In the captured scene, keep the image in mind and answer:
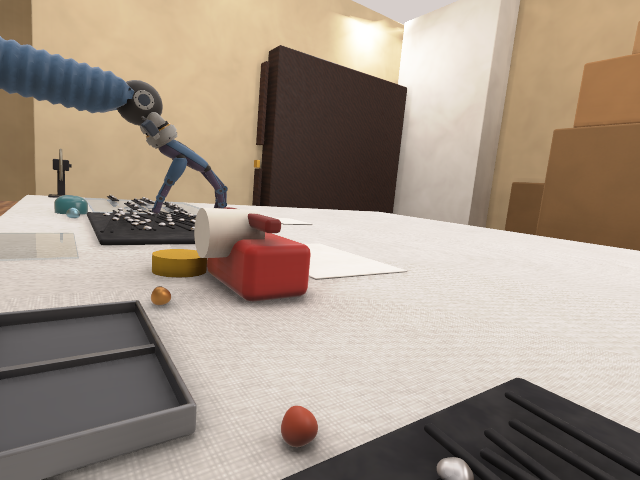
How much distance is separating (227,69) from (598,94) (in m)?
3.250

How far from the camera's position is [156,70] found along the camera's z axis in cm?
334.9

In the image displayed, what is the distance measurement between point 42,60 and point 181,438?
65.9cm

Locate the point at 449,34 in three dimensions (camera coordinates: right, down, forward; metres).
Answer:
(1.511, -2.398, 4.278)

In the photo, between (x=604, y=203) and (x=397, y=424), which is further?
(x=604, y=203)

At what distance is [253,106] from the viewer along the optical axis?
154.36 inches

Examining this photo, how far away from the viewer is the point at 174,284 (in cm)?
68.9

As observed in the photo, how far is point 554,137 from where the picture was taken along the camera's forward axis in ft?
9.871

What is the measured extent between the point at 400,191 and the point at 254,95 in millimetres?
2233

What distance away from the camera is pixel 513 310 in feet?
2.354

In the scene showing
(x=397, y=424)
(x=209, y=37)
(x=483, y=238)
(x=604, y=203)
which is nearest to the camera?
(x=397, y=424)

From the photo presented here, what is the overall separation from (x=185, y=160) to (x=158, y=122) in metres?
0.088

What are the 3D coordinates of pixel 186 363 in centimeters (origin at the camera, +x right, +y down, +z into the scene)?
(-14.7, 13.6, 40.4)

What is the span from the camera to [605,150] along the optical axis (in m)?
2.726

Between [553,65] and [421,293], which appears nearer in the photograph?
[421,293]

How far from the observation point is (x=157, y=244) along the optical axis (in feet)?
3.454

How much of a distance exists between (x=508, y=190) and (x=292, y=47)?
2.875m

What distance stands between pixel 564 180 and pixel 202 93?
3334 millimetres

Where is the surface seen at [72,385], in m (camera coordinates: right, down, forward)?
(-0.221, 0.130, 0.328)

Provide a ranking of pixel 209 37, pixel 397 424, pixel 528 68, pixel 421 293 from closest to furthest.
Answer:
pixel 397 424, pixel 421 293, pixel 209 37, pixel 528 68

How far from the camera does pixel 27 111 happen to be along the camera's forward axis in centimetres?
357.5

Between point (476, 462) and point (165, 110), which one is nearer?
point (476, 462)

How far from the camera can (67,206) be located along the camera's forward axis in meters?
1.526
